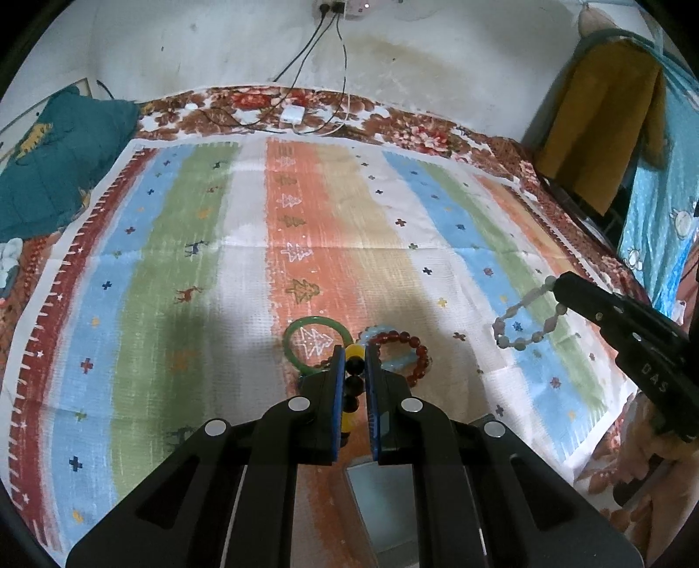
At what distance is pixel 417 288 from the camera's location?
1.234 ft

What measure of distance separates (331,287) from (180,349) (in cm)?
19.7

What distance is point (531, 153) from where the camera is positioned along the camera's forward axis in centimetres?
99.8

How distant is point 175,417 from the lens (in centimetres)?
18.4

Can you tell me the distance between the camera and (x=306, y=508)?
168 mm

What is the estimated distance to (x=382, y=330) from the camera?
0.31 m

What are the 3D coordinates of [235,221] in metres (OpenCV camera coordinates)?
(-0.180, -0.102, 0.370)

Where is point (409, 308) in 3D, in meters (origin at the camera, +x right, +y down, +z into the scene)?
(0.072, 0.025, 0.348)

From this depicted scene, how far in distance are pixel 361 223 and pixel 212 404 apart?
0.35 meters

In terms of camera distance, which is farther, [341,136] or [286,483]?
[341,136]

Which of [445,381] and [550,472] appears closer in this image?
[550,472]

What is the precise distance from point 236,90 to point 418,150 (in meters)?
0.68

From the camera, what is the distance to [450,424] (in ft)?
0.22

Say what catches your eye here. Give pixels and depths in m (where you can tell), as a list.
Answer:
- striped mat [245,271]: 0.318 m
- pale bead bracelet [522,321]

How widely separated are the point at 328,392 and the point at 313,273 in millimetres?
268

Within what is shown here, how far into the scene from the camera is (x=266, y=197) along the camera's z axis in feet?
1.41

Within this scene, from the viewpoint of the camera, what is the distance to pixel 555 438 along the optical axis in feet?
0.81

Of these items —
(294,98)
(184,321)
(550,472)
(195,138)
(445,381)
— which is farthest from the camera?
(294,98)
